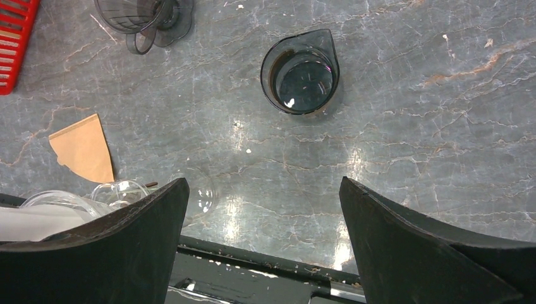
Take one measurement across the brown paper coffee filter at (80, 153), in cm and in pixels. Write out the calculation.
Physical size ~ 10.0 cm
Opposite edges: (72, 124), (89, 180)
Size in pixels = sqrt((89 - 72)**2 + (180 - 124)**2) = 59 px
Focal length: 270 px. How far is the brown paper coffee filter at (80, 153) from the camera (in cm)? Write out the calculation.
Depth = focal length * physical size / size in pixels = 270 * 10.0 / 59 = 45.8 cm
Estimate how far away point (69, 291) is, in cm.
6.1
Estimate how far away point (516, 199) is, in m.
0.328
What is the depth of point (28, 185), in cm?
50.0
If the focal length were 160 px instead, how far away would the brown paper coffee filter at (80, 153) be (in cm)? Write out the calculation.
Depth = focal length * physical size / size in pixels = 160 * 10.0 / 59 = 27.1 cm
